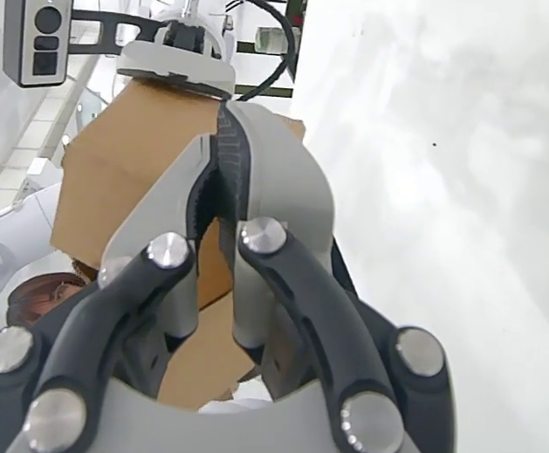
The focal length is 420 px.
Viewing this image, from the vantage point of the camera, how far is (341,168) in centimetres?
52.8

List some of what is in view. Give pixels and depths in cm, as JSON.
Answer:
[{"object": "carton", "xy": [106, 190], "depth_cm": 15.3}]

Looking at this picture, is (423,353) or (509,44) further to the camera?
(509,44)

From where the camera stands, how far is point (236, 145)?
107mm

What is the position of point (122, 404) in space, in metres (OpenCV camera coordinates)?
(-0.023, 0.026, 0.065)

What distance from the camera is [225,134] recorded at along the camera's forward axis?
0.11m

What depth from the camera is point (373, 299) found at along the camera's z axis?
0.47 m

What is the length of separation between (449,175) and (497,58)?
0.09m

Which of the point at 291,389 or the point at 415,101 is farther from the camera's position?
the point at 415,101

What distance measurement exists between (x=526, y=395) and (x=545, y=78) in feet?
0.60

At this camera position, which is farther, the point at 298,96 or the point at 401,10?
the point at 298,96

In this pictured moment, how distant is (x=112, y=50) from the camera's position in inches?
11.45

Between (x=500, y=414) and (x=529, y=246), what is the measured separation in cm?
11.3

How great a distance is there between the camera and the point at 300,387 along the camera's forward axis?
0.08 m

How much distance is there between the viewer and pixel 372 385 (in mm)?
69

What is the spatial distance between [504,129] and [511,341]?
130 mm

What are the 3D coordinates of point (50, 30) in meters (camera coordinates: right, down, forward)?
(-0.144, -0.122, 0.230)

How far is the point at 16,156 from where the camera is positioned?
5.58 m
